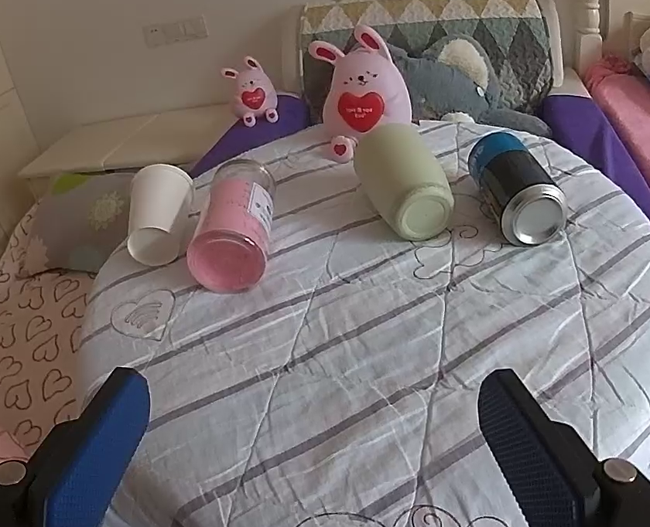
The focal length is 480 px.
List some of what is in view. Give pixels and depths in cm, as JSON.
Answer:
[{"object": "pink jar-like cup", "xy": [234, 232], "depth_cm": 38.0}, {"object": "white paper cup", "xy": [160, 212], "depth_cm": 44.8}, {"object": "pink rabbit plush", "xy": [361, 90], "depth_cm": 55.4}, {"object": "dark can-like cup", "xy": [516, 187], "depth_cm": 37.5}, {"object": "pale green cup", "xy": [405, 181], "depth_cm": 40.8}]

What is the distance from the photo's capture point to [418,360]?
0.32m

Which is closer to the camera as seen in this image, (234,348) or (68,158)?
(234,348)

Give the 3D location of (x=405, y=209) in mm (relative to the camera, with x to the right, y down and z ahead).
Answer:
(69, -46, 406)

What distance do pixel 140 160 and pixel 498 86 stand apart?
1043 millimetres

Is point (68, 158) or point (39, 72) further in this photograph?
point (39, 72)

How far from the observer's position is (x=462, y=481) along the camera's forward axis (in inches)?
9.61

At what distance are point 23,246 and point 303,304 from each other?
1.43m

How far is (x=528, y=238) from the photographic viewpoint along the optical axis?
1.285 ft

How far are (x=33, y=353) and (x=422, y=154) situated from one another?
105.4cm

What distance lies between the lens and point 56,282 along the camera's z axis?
1.24 metres

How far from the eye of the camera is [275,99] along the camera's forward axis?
1.15 meters

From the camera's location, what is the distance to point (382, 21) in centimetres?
114.3

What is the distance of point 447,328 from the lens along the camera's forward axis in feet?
1.12

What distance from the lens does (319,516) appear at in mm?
247

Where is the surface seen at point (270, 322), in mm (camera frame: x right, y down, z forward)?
(-43, 47, 376)

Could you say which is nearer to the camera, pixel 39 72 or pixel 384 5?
pixel 384 5

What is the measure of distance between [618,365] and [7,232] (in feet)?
7.49
